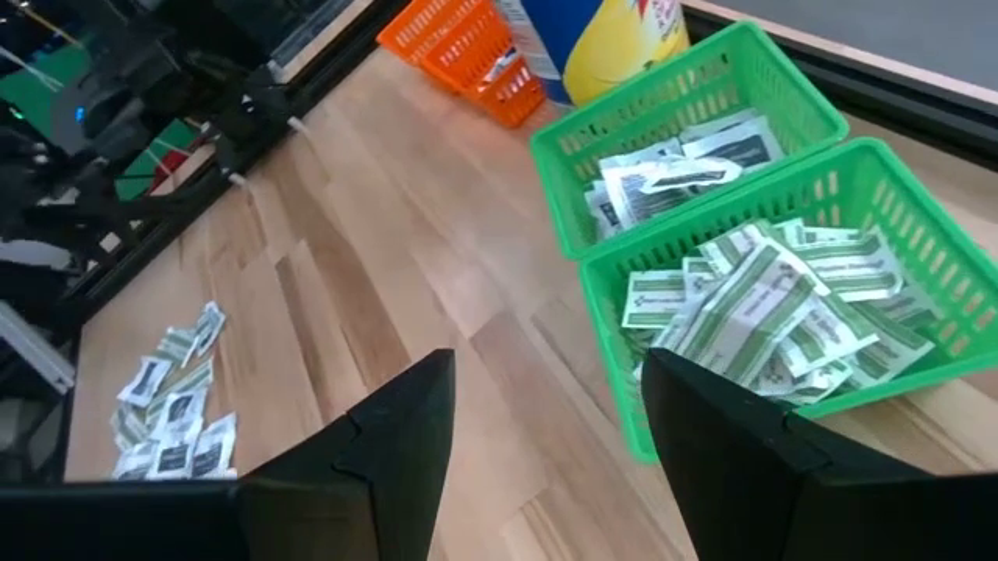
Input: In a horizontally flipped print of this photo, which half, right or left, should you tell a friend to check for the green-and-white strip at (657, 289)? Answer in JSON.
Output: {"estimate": "left"}
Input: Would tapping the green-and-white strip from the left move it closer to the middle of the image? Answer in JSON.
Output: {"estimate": "no"}
